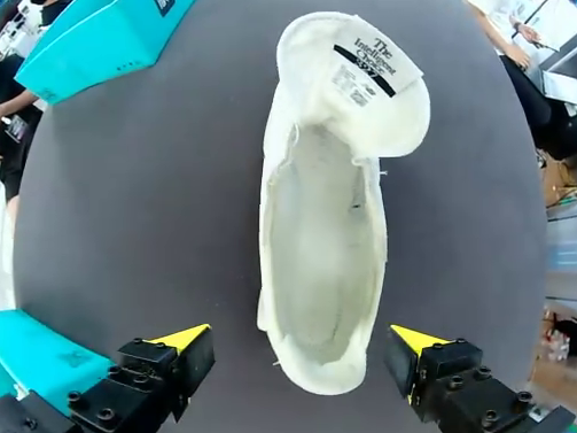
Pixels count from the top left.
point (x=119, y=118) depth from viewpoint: 10.2 in
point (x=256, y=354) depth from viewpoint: 8.3 in
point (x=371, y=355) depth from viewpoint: 8.2 in
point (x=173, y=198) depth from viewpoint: 9.4 in
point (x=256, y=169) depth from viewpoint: 9.5 in
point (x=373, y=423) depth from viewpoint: 7.5 in
